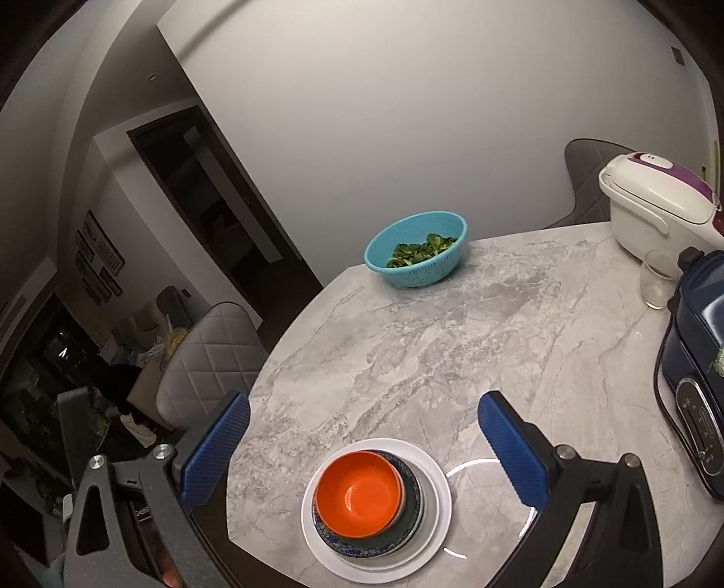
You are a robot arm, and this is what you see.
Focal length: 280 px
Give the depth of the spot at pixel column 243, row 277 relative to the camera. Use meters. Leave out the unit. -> 3.552
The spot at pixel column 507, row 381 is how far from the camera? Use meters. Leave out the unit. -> 0.371
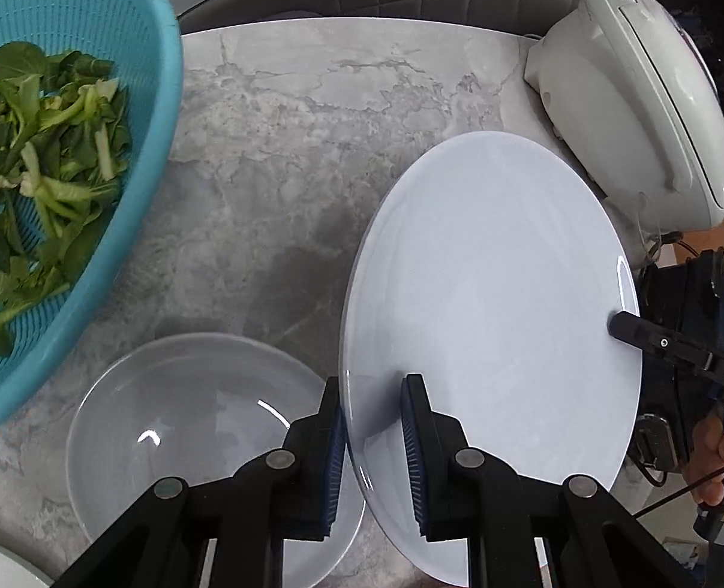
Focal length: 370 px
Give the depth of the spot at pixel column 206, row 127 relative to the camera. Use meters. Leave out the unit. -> 0.204
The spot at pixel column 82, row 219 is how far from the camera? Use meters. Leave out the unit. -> 0.135
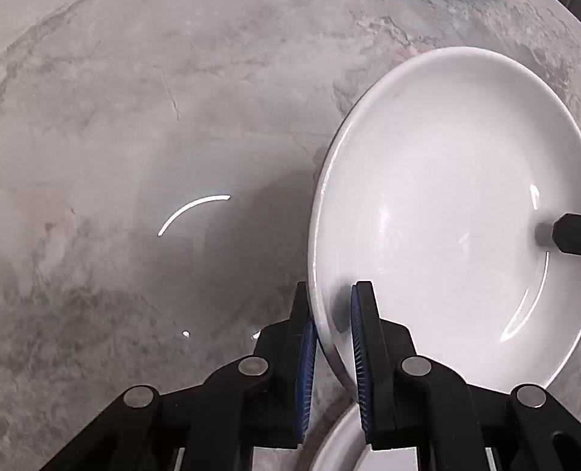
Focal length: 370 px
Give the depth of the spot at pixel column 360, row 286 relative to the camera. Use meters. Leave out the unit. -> 0.117
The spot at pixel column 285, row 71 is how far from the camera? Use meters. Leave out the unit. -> 0.251
